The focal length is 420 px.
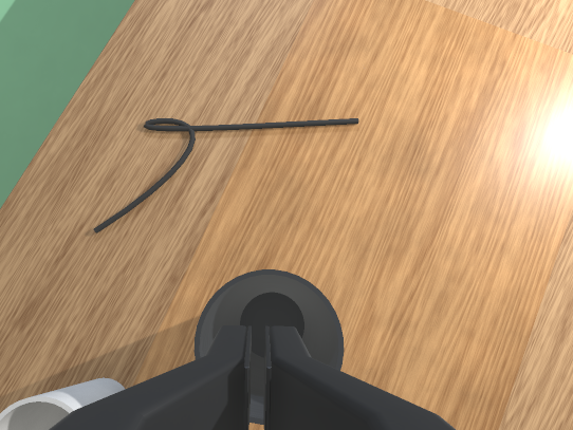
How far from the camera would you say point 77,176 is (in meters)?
0.367

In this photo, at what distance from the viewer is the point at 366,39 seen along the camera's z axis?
392 millimetres

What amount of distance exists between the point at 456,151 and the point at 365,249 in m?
0.121

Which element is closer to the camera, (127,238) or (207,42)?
(127,238)

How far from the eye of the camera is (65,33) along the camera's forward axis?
2.176ft

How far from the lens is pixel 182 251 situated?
1.174 feet

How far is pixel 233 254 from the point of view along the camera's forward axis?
0.358 metres

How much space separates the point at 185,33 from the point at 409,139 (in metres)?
0.232

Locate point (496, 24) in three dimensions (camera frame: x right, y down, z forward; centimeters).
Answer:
(19.6, -17.8, 39.7)

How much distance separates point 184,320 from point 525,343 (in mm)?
283

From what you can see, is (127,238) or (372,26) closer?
(127,238)

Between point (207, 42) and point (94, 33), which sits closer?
point (207, 42)

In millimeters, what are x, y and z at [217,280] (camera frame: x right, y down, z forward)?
(-60, 56, 354)

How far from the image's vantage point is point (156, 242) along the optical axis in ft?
1.177

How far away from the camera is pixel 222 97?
0.381 metres

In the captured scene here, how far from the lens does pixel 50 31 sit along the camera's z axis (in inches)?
24.92
